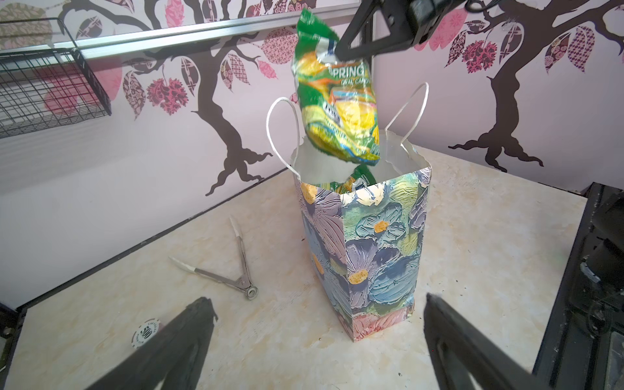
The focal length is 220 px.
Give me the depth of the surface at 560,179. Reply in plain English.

The surface at 560,179 sits 60.7 cm from the camera.

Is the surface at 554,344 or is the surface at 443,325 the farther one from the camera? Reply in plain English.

Between the surface at 554,344 and the surface at 443,325, the one lying at greater depth is the surface at 554,344.

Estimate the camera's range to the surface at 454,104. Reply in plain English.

From where the picture was taken, the surface at 454,104 is about 73.0 cm away.

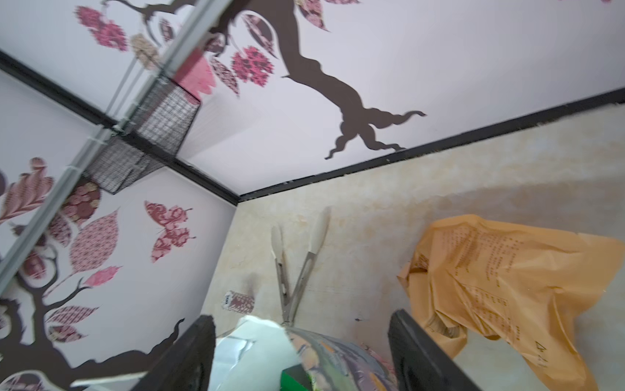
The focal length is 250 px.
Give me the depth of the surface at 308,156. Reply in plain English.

The surface at 308,156 sits 66.1 cm from the camera.

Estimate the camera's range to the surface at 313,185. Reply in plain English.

From where the picture was taken, the surface at 313,185 is about 66.6 cm away.

